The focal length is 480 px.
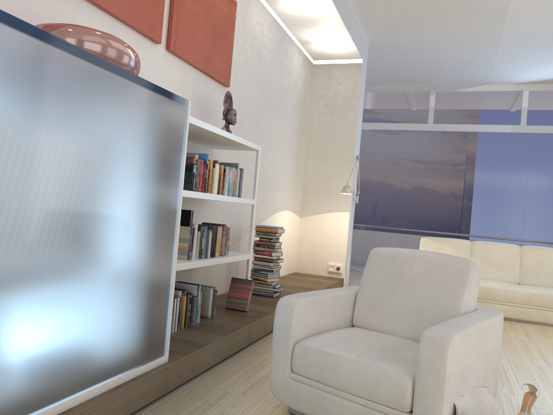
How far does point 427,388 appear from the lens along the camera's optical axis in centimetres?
195

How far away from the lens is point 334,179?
6.77 meters

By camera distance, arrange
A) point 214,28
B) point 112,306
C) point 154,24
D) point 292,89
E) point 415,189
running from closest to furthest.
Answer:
point 112,306
point 154,24
point 214,28
point 292,89
point 415,189

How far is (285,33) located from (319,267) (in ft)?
10.4

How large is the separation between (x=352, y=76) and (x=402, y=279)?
4.63 metres

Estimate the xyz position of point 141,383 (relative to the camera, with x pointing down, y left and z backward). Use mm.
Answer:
(840, 644, -2288)

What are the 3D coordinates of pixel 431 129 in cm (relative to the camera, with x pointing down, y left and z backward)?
(-144, -285, -882)

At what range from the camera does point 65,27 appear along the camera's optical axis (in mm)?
2011

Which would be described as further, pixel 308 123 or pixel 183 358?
pixel 308 123

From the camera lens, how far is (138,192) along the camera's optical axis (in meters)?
2.20

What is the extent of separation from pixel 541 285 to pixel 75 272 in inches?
223

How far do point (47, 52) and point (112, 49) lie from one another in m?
0.46

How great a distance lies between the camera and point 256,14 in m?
4.93

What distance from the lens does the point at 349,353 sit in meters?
2.23

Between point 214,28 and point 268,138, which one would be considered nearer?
point 214,28

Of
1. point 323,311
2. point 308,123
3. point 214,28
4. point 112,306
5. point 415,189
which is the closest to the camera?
point 112,306

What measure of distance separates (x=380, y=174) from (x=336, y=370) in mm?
12414

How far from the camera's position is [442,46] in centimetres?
690

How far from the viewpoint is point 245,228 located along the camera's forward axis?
508 centimetres

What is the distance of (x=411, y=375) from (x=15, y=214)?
166cm

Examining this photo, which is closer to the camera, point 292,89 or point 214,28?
point 214,28

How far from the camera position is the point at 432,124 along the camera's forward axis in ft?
28.9

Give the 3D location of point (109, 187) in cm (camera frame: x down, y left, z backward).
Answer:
(-8, 70, -201)
